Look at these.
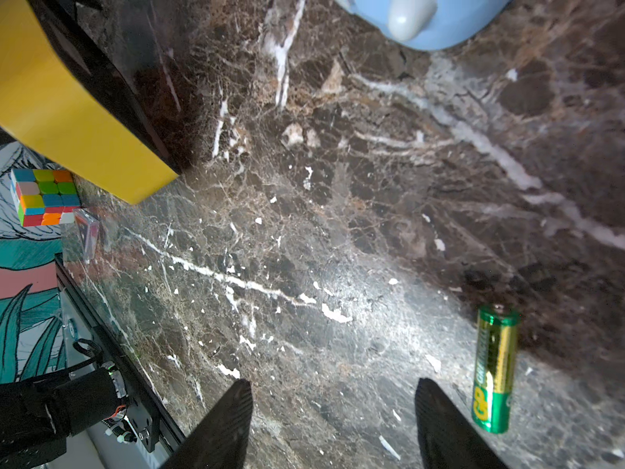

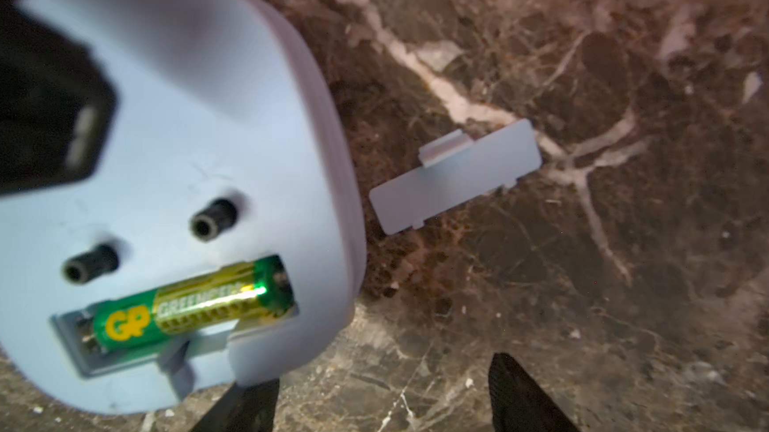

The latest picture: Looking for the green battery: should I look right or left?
Left
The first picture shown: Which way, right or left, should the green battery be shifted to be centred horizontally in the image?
Left
